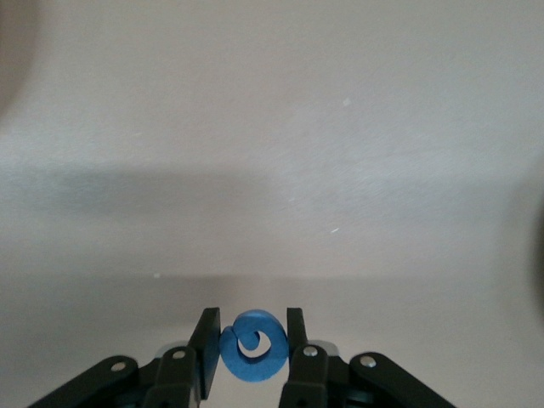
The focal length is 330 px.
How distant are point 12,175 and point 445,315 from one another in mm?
310

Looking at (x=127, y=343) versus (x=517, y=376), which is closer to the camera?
(x=127, y=343)

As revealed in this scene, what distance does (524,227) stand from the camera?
23.6 centimetres

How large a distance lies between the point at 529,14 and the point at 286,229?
223 mm

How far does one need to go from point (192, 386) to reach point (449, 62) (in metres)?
0.245

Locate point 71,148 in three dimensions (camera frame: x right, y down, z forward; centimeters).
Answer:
(-13.1, -3.7, 21.1)

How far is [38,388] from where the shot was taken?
0.220m

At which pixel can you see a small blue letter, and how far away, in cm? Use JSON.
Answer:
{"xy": [252, 344], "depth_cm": 15.1}

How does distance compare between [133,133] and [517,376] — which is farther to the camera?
[517,376]

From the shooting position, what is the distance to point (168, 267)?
22.0cm

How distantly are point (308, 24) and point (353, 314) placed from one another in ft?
0.656

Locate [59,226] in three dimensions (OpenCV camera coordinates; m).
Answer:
(-0.140, 0.014, 0.213)

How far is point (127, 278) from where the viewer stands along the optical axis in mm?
219

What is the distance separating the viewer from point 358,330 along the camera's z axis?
23.2cm

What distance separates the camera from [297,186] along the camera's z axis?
22.3 cm

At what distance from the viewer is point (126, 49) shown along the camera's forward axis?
21.0 centimetres

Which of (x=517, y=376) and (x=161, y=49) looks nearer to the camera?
(x=161, y=49)

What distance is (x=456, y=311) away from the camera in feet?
0.776
